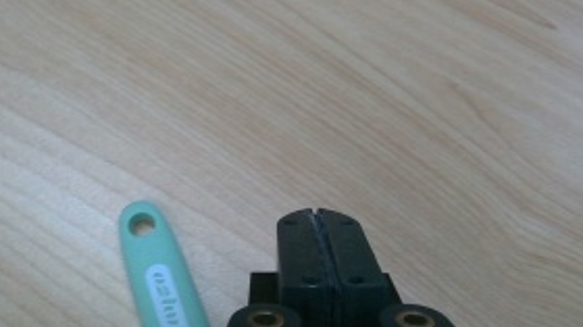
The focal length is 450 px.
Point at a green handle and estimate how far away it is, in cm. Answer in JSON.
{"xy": [167, 307], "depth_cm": 13.2}
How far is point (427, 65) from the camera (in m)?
0.179
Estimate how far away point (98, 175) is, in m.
0.148
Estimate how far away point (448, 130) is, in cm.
16.9
